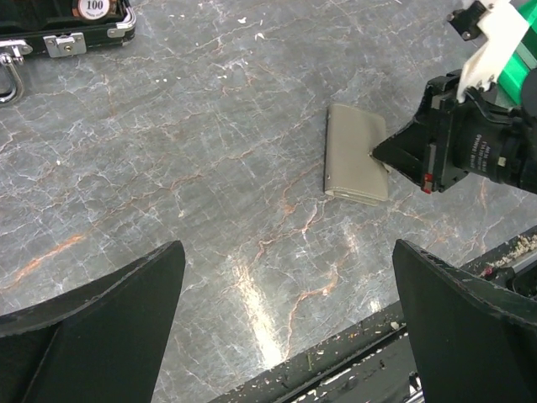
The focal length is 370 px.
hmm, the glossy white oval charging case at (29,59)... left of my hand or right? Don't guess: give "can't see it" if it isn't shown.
can't see it

Point to the card holder, then give the depth in mm. Don't guess: give "can't see it" if it isn't shown.
(353,164), 408 mm

